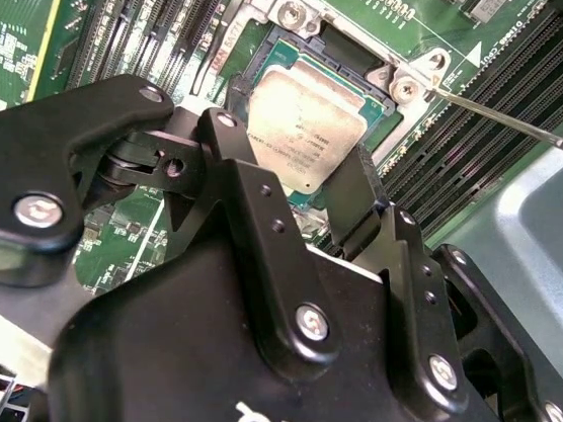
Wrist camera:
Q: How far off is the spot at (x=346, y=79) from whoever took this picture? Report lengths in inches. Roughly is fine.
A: 5 inches
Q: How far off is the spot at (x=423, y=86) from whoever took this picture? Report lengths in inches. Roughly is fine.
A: 5 inches
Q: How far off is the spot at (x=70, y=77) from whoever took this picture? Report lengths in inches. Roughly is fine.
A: 5 inches
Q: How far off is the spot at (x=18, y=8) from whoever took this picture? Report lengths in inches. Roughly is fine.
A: 5 inches
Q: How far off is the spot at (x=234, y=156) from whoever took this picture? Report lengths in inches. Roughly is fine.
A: 4 inches
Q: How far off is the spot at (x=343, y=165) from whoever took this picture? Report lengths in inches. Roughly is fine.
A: 6 inches
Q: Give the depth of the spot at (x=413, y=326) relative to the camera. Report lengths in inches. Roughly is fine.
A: 3 inches
